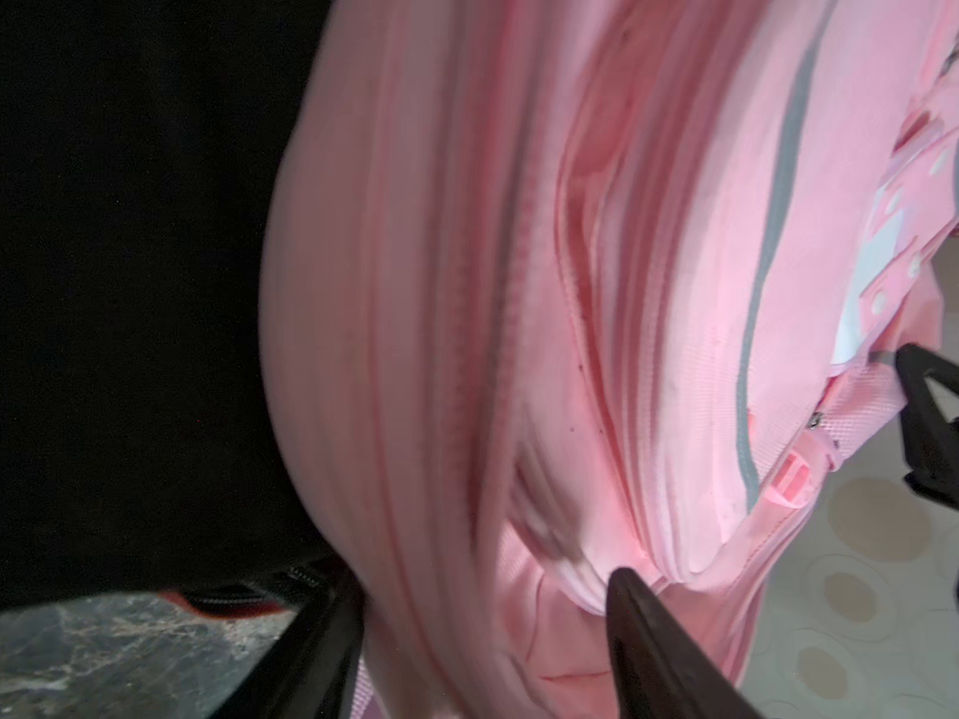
Is the pink backpack at (x=613, y=215) within 2 in of the gripper's line of approach?
Options: No | Yes
Answer: No
Along the line the hand is pointing, how far ahead of the fingertips does the pink backpack at (x=613, y=215) lie?
Answer: 0.5 in
